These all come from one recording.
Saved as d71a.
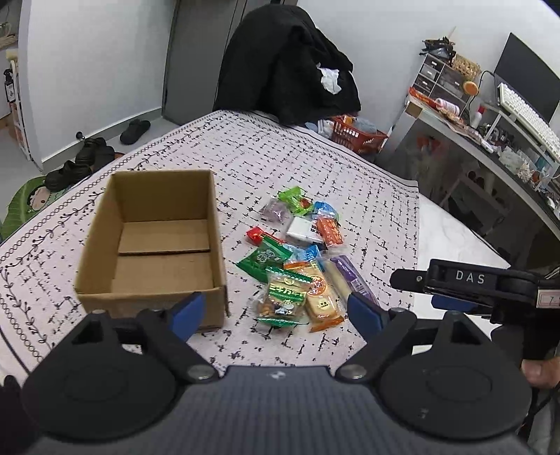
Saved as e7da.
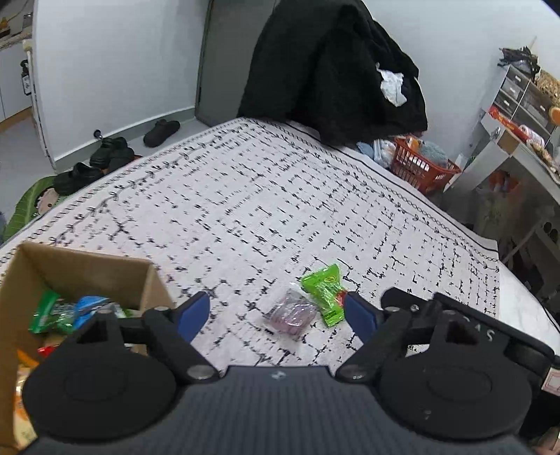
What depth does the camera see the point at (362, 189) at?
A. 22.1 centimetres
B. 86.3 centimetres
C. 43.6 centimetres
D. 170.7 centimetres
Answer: C. 43.6 centimetres
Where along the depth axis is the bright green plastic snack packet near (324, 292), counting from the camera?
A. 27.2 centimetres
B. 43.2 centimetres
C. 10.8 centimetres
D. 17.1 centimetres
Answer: A. 27.2 centimetres
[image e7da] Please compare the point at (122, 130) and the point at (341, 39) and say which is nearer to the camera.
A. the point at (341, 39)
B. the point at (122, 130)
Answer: A. the point at (341, 39)
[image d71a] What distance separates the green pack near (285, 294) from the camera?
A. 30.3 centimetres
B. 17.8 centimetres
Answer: A. 30.3 centimetres
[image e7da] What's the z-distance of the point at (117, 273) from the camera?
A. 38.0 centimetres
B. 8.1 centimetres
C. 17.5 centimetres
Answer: C. 17.5 centimetres
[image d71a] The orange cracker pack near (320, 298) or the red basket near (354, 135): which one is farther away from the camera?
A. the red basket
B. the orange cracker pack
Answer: A. the red basket
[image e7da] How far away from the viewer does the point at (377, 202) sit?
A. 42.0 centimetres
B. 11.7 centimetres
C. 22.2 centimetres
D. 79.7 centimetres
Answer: A. 42.0 centimetres
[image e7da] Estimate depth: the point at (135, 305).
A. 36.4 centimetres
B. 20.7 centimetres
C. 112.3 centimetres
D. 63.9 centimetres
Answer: B. 20.7 centimetres
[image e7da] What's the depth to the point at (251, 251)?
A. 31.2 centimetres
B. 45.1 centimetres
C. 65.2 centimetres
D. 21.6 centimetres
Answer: A. 31.2 centimetres
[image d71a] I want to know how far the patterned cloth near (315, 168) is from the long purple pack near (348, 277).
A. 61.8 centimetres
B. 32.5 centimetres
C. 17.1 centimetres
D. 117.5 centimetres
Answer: B. 32.5 centimetres
